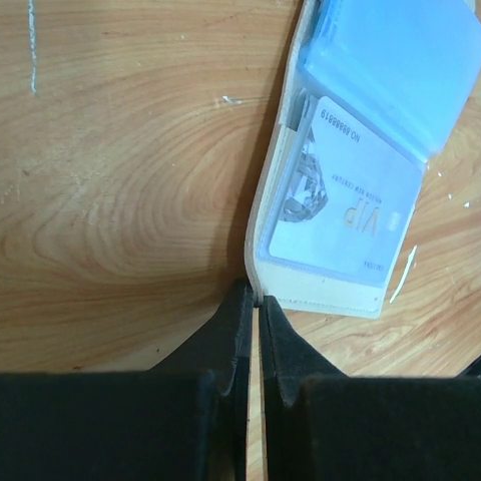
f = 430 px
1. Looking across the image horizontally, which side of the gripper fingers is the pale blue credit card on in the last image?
right
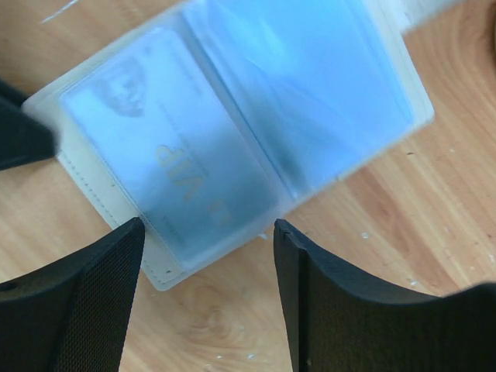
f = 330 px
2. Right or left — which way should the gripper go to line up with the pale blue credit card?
left
